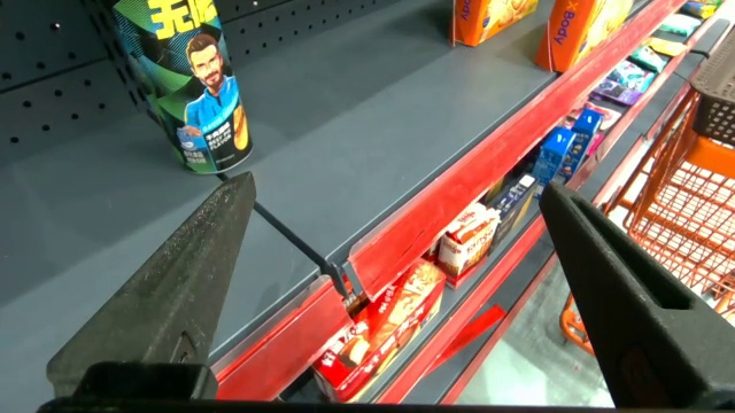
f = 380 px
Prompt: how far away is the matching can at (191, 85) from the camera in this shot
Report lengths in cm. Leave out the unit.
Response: 27.0

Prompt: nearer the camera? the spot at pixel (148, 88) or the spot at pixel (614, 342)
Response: spot at pixel (614, 342)

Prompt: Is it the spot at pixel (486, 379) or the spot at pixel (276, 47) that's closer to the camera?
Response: spot at pixel (276, 47)

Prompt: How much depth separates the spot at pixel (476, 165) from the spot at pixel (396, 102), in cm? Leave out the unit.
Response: 5.4

